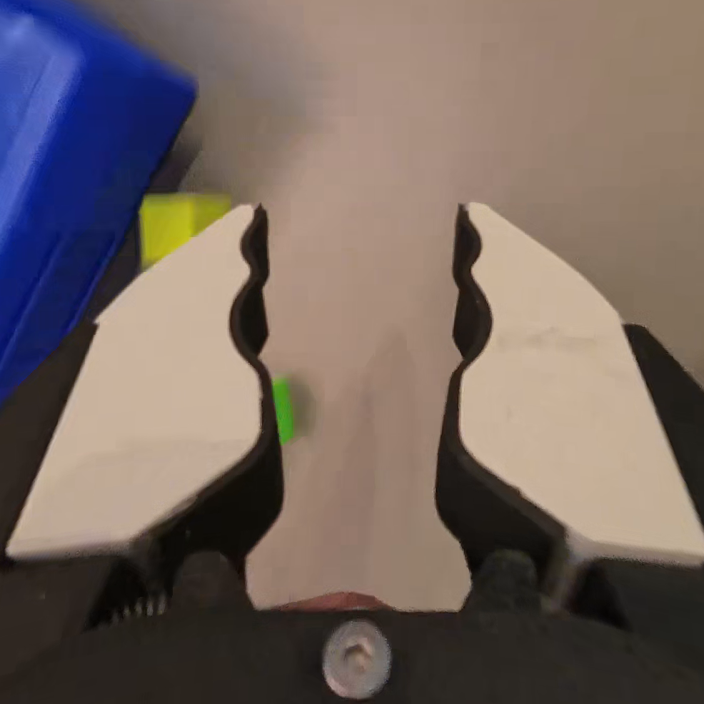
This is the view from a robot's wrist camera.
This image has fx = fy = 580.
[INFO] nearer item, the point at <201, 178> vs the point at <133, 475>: The point at <133, 475>.
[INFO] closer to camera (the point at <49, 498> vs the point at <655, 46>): The point at <49, 498>.
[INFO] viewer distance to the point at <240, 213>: 11.8 centimeters.
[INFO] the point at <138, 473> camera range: 7.2 centimeters.
